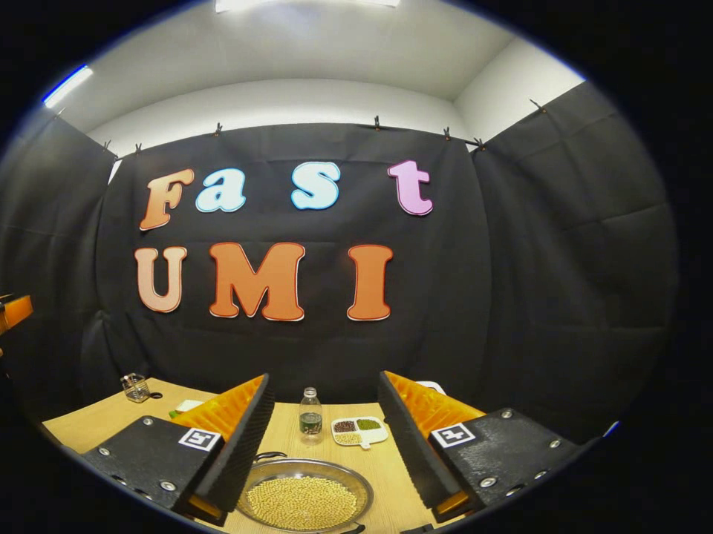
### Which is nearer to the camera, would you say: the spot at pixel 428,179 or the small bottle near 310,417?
small bottle near 310,417

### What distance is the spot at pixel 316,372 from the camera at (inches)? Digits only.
30.6

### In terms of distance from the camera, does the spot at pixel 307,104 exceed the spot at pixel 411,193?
Yes

